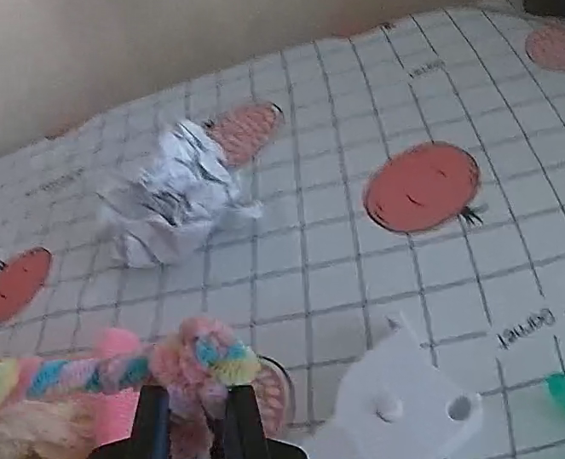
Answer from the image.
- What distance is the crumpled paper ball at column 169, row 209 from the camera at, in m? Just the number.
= 0.277
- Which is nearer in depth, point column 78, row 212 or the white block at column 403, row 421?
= white block at column 403, row 421
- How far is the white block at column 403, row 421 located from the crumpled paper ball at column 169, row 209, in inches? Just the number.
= 6.4
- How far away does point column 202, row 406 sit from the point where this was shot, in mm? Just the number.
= 114
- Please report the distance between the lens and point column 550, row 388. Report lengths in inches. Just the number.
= 7.4
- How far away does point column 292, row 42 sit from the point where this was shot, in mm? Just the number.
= 489
